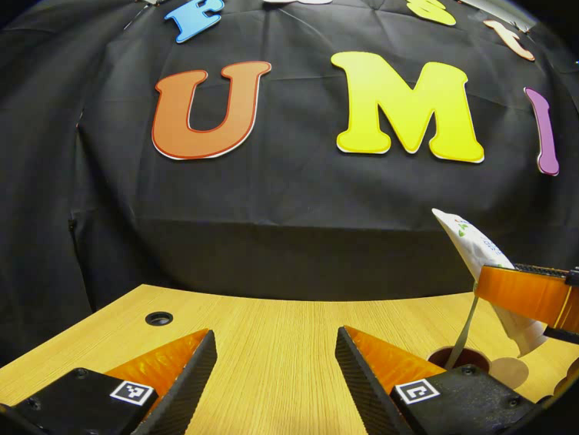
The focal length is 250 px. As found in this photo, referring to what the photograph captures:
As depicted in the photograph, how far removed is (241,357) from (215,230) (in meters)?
0.296

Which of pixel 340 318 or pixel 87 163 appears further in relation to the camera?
pixel 87 163

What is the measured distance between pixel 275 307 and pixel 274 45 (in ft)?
2.321

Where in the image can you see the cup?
(457, 355)

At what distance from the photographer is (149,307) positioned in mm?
390

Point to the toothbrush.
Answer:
(467, 326)

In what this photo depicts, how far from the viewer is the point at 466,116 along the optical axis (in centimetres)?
41.6

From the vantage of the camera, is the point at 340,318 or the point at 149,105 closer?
the point at 340,318

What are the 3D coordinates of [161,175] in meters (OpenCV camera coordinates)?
(-0.287, -0.110, 0.494)

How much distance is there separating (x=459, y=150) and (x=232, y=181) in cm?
50.2

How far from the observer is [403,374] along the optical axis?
0.258 ft

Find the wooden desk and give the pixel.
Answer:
(268, 379)

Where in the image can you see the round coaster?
(508, 370)

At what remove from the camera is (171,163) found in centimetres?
49.4

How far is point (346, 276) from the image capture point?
0.490 m

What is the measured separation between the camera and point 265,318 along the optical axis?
1.316 feet

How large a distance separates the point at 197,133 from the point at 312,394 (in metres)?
0.573

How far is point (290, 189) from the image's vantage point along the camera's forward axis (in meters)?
0.484

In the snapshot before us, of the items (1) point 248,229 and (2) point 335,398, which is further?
(1) point 248,229

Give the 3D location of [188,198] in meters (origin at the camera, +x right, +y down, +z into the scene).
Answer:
(-0.214, -0.049, 0.492)

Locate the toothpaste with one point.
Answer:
(482, 257)

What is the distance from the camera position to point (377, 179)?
47.0 centimetres
